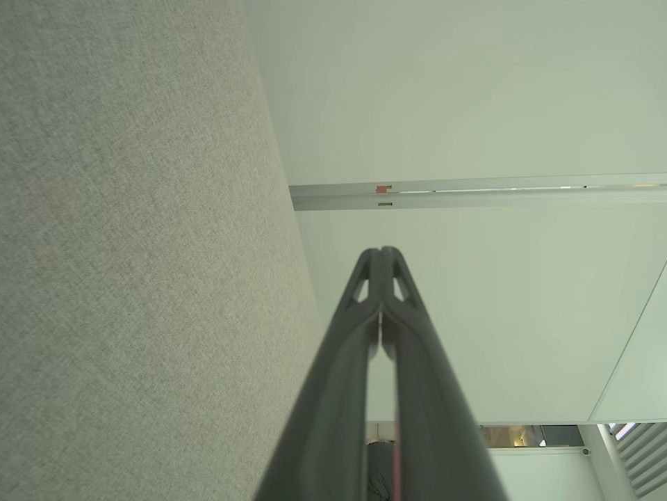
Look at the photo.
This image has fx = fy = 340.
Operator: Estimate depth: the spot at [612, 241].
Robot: approximately 74.4 cm
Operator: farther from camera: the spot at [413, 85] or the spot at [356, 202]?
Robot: the spot at [356, 202]
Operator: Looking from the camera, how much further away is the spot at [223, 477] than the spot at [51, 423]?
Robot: approximately 13.3 cm
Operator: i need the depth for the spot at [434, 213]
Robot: approximately 79.6 cm
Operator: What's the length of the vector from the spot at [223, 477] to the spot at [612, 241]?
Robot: approximately 91.4 cm
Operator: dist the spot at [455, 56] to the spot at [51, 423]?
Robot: approximately 71.1 cm
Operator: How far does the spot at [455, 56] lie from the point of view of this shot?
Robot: approximately 59.4 cm
